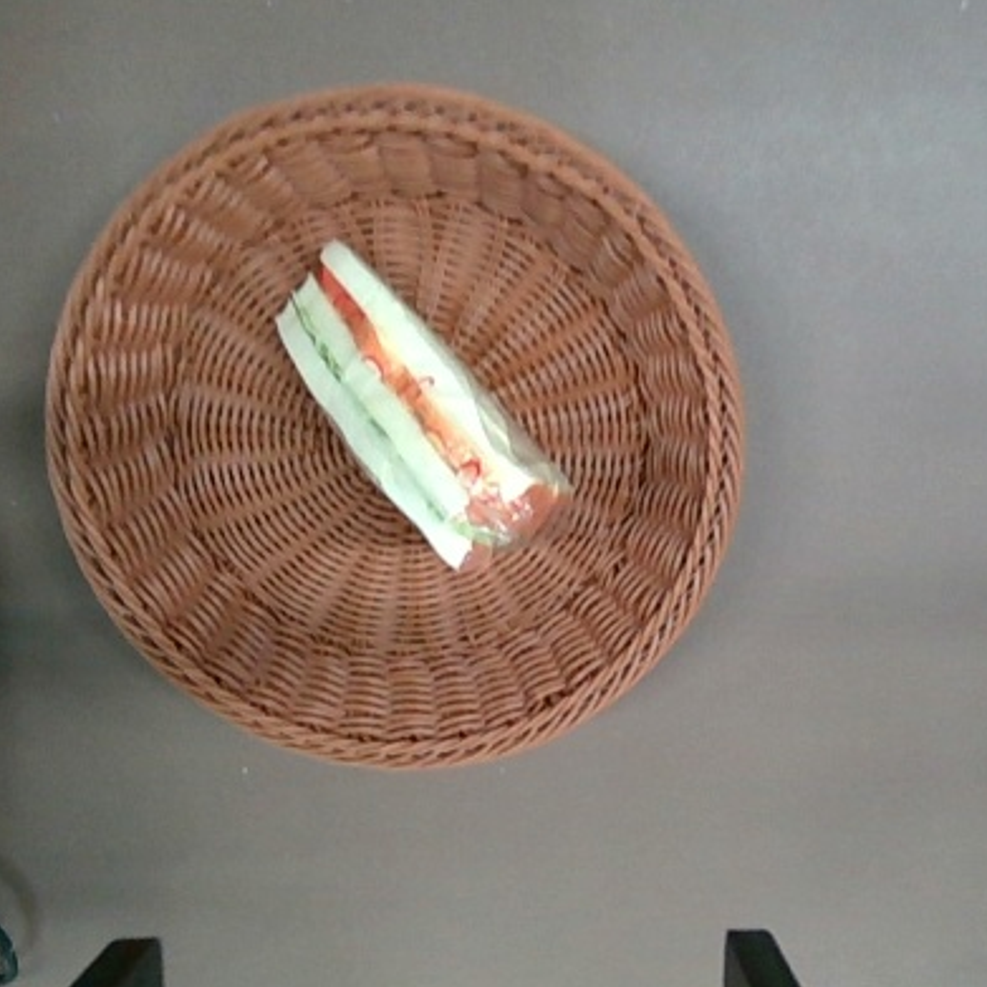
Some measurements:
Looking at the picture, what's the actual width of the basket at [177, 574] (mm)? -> 289
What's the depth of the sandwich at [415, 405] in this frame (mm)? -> 371
